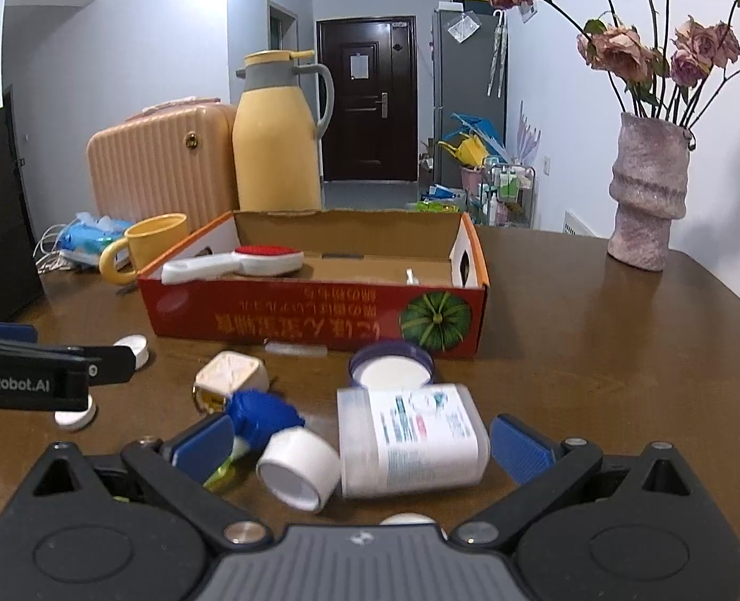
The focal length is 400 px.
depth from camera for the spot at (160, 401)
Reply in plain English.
Maybe 28.9cm.
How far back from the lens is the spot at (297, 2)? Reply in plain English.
I'd estimate 340.5cm.
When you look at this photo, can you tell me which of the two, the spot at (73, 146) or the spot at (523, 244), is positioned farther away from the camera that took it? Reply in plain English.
That's the spot at (73, 146).
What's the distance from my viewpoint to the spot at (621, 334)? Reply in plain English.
36.6cm from the camera.
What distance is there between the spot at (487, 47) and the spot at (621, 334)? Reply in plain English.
Approximately 294.2cm.
